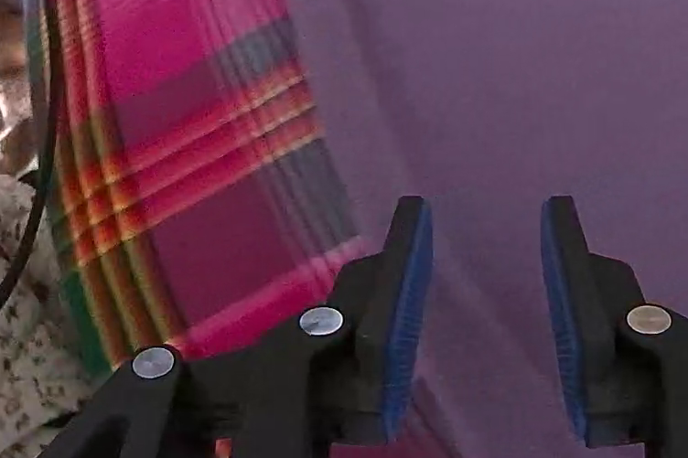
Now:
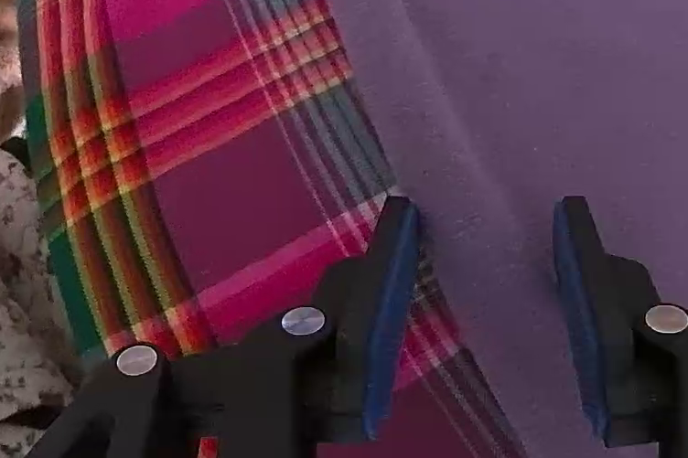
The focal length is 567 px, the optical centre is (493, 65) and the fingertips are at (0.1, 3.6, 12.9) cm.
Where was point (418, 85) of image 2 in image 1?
[380, 145]
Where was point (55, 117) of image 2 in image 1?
[64, 168]
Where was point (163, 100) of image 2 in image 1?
[158, 155]
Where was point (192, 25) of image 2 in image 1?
[183, 83]
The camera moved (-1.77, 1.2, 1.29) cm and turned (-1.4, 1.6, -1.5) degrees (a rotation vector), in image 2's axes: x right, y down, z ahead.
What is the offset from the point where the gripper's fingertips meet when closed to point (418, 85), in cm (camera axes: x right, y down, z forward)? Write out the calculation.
Same point in image 1: (380, 145)
Lens distortion: small
Corrected for the turn = (380, 145) rotated by (1.4, -1.6, 1.5) degrees = (362, 128)
Parallax in x = 362 - 418 = -56 px
Pixels from centre = 362 - 493 = -131 px
Depth = (focal length * move right - pixels from centre * move ahead) / parallax = (567 * (-1.77) - (-131) * 1.29) / (-56) = (-1003.59 - (-168.99)) / (-56) = -834.6 / (-56) = 14.9 cm
Right of the camera = (x - centre x) * depth / focal length = (418 - 493) * 14.9 / 567 = -2.0 cm
Down from the camera = (y - centre y) * depth / focal length = (85 - 65) * 14.9 / 567 = 0.5 cm
Offset = (right, down, depth) - fingertips = (-2.0, 0.5, 14.9) - (0.1, 3.6, 12.9) = (-2.1, -3.1, 2.0) cm
Would closing now pinch that exact spot? no
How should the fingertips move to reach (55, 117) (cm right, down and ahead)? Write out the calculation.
Same point in image 1: (64, 168)
Lens distortion: too large to triangulate
Estimated depth: about 13.1 cm
Right of the camera: about -13.1 cm
Down from the camera: about 1.5 cm
Offset = (right, down, depth) - fingertips = (-13.1, 1.5, 13.1) - (0.1, 3.6, 12.9) = (-13.2, -2.1, 0.2) cm
Would closing now pinch that exact spot? no
